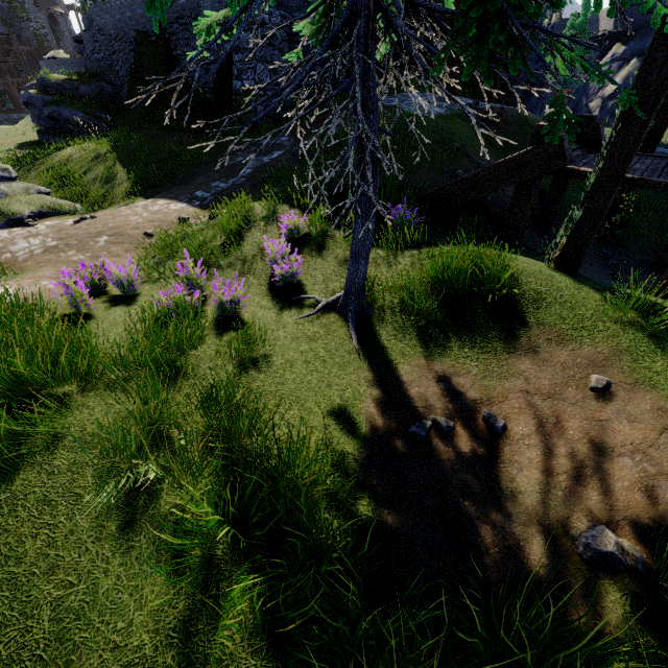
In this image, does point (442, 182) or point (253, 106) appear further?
point (442, 182)

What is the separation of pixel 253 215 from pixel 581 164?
683 centimetres

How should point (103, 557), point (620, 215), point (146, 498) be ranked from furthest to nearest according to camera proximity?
point (620, 215) → point (146, 498) → point (103, 557)

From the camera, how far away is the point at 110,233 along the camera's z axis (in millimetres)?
9000

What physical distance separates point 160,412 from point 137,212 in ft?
29.9

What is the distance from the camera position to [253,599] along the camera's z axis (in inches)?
85.3

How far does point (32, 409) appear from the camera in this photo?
316cm

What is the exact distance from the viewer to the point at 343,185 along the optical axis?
8.14 meters

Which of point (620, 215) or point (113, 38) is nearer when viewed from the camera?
point (620, 215)

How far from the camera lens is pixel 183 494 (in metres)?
2.68

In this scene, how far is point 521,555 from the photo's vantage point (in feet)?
8.13

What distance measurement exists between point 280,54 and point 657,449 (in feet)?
56.6

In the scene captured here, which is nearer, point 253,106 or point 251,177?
point 253,106

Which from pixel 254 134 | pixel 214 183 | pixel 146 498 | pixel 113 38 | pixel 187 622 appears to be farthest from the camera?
pixel 113 38

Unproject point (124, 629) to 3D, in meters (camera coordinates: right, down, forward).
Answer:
(-1.29, 1.82, 2.06)

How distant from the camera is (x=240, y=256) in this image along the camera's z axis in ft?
22.3

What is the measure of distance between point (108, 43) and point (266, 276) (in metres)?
26.9

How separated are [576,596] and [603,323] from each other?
311 centimetres

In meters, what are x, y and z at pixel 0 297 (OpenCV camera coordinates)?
(-4.43, -0.48, 4.43)

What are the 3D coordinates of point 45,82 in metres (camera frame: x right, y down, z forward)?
(-19.28, -16.77, 22.31)

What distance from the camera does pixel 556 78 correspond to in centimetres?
175

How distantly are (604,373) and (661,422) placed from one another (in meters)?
0.65

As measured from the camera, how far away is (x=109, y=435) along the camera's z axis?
120 inches
